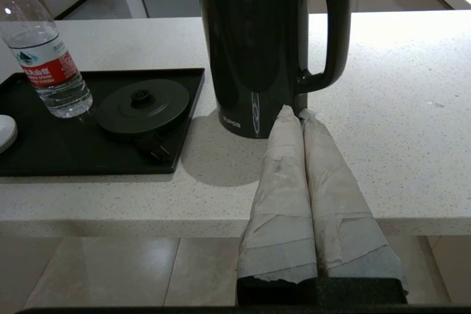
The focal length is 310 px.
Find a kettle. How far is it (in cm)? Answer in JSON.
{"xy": [253, 6], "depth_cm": 31.1}
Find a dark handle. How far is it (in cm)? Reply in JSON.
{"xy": [321, 79], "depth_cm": 35.6}
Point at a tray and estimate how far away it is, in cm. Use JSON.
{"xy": [61, 147], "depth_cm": 43.3}
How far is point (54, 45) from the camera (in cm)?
42.6
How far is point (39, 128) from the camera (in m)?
0.464
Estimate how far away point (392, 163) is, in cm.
39.1
